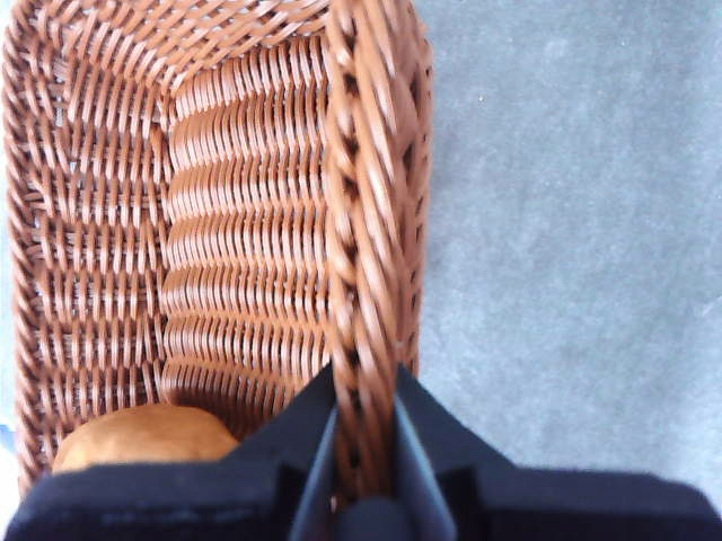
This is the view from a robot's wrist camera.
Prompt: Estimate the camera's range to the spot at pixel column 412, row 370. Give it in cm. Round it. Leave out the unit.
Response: 13

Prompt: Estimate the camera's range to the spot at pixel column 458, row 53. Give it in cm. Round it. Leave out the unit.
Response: 27

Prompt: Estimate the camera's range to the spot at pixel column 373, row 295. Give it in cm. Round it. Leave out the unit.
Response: 10

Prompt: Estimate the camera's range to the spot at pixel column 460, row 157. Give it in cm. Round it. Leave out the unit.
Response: 26

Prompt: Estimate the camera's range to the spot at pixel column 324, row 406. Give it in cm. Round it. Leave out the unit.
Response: 10

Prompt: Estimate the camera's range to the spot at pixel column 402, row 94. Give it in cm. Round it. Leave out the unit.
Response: 10

